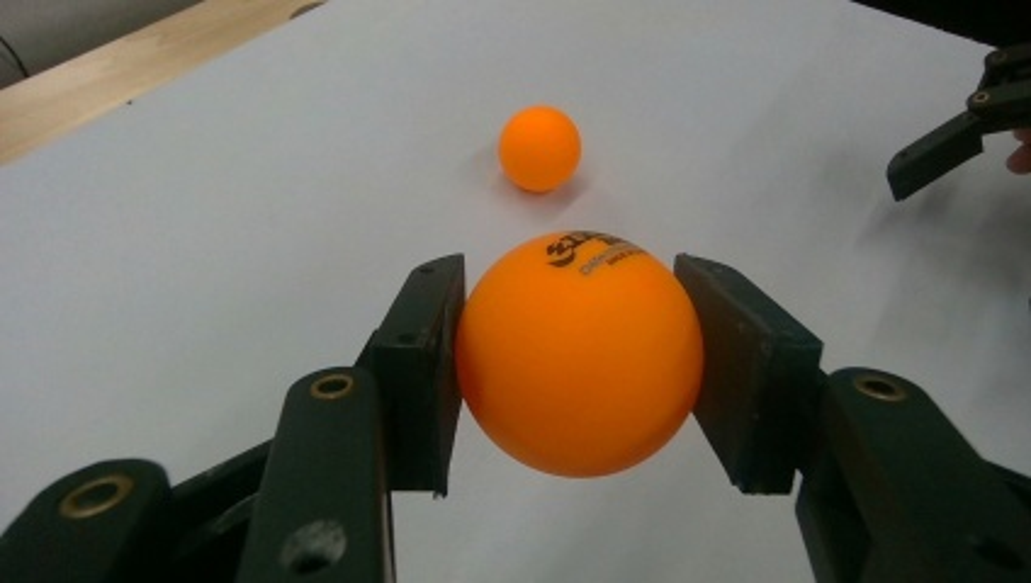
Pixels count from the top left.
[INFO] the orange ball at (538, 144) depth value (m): 0.243
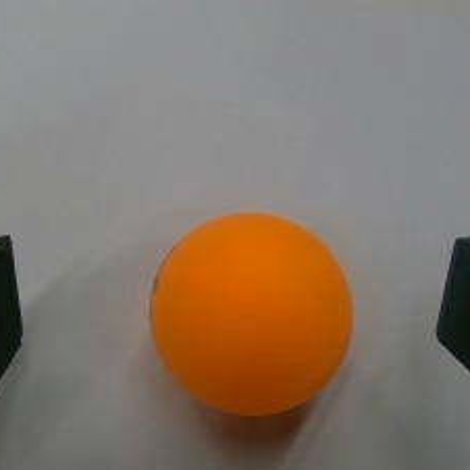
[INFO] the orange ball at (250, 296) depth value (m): 0.078
